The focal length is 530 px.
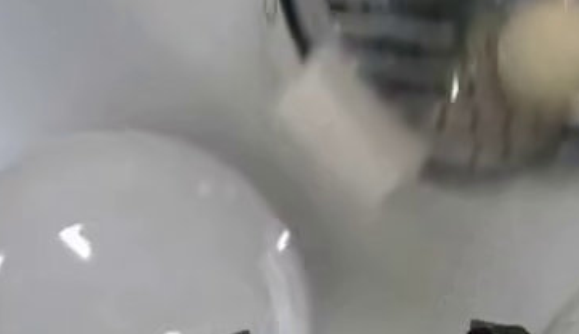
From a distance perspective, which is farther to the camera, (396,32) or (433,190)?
(433,190)

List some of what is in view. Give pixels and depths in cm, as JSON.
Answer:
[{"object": "plate", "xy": [124, 264], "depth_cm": 46.3}, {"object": "steamer", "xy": [379, 21], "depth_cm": 35.4}]

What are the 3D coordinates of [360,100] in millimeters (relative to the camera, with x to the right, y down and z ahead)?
(40, -36, 296)

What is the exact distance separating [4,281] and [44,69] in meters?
0.18

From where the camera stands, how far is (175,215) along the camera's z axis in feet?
1.54

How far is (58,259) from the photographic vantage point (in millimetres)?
455

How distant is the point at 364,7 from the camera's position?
0.35m

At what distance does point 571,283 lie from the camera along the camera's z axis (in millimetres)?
547

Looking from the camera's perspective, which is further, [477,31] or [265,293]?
[265,293]

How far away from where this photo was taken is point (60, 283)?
45.5 cm

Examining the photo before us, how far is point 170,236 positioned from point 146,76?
0.457ft

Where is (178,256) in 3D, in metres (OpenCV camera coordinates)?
(-0.096, 0.079, 0.470)

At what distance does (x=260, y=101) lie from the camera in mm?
491

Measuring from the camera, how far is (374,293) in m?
0.51

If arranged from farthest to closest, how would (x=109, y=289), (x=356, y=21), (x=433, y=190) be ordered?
(x=433, y=190)
(x=109, y=289)
(x=356, y=21)

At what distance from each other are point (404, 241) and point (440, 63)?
21.1 centimetres

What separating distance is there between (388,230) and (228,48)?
0.23 meters

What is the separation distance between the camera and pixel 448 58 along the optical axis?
14.20 inches
